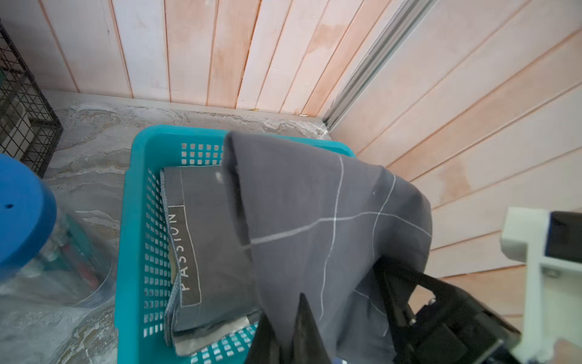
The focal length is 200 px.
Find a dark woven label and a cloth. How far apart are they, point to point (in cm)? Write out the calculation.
Dark woven label: at (176, 211), depth ~ 24.1 cm
Cloth: at (358, 225), depth ~ 15.4 cm
Offset in the image plane ~ 18.4 cm
Depth offset = 24.1 - 15.4 = 8.7 cm
Distance = sqrt(offset in the image plane**2 + depth offset**2) = sqrt(18.4**2 + 8.7**2) = 20.4 cm
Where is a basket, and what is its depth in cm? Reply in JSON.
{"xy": [166, 146], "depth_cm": 26.4}
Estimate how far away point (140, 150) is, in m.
0.232
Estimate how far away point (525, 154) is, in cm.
30.2
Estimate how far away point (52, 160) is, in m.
0.281
